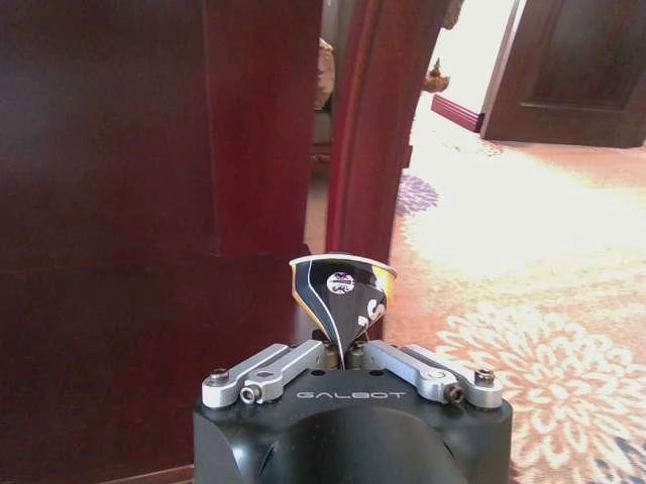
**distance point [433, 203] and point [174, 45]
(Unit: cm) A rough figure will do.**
approx 88 centimeters

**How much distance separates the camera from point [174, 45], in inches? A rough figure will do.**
Estimated at 23 inches.

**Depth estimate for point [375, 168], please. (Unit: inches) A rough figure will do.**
Its depth is about 15 inches.

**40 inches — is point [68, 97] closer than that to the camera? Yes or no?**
yes

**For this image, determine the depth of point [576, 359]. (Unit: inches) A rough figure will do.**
Close to 29 inches.

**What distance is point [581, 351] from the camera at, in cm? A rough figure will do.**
Approximately 75 centimeters.

